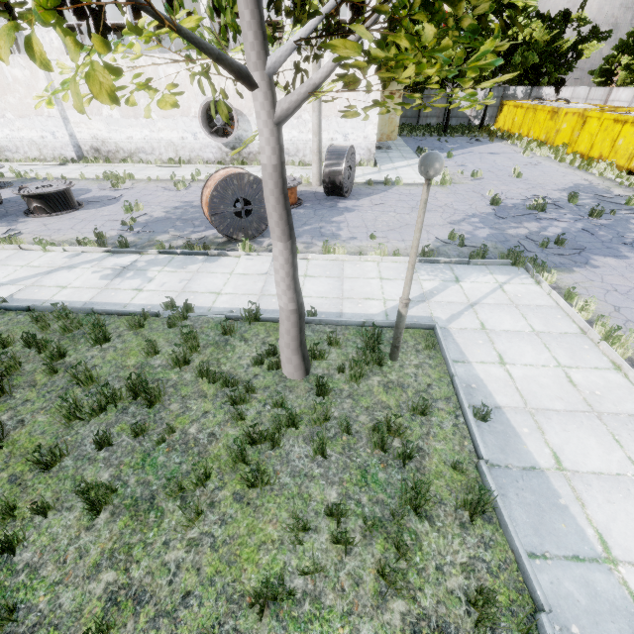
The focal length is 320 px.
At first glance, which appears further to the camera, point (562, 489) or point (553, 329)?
point (553, 329)

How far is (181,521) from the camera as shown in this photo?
3502mm

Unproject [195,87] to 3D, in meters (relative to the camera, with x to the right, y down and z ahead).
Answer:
(-6.74, -12.73, 17.59)

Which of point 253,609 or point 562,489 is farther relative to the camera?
point 562,489

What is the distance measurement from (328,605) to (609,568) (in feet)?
9.89

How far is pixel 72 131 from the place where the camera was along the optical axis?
19.4m

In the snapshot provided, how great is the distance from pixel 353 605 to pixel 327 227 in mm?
10183

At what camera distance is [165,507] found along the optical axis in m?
3.87

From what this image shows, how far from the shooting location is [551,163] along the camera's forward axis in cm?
1989

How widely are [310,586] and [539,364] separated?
17.1ft

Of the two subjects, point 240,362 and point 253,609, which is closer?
point 253,609

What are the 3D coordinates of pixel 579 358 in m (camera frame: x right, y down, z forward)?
(4.90, 0.77, 5.93)

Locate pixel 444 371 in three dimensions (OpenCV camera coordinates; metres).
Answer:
(2.27, 0.98, 5.66)

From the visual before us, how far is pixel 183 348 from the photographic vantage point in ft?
18.5

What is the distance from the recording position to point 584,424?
4781mm

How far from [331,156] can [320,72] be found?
34.6ft

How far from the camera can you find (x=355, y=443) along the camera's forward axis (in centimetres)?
455

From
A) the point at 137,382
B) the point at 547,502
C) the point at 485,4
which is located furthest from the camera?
the point at 137,382

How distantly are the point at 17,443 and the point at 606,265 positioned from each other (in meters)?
13.6

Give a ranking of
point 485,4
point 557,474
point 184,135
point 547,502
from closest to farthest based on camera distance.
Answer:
point 485,4 < point 547,502 < point 557,474 < point 184,135

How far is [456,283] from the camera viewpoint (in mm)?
8125

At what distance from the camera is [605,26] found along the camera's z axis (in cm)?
7406

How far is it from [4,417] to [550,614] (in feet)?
24.5
